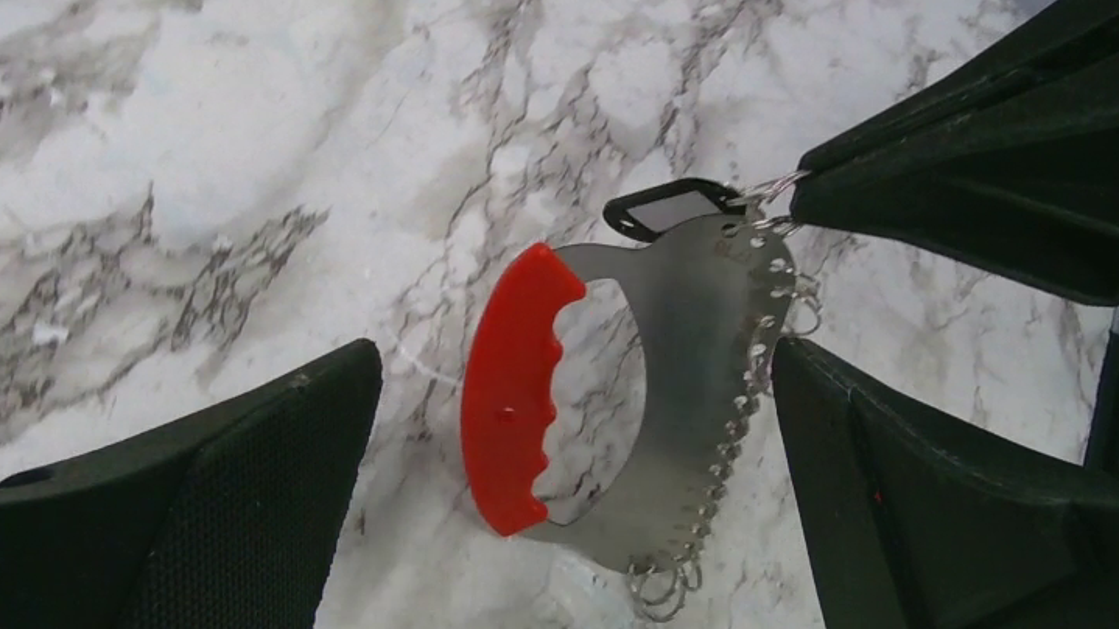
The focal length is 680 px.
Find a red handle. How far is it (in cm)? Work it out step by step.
Location: (508, 413)
Edge pixels: (466, 379), (550, 394)
Size in the image = sqrt((550 - 466)**2 + (394 - 379)**2) = 85 px
Physical size ~ 2.7 cm
Distance = focal length * physical size / size in the image = 680 * 2.7 / 85 = 21.6 cm
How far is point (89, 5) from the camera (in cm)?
24.9
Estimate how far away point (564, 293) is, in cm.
19.1
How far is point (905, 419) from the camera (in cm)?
9.5
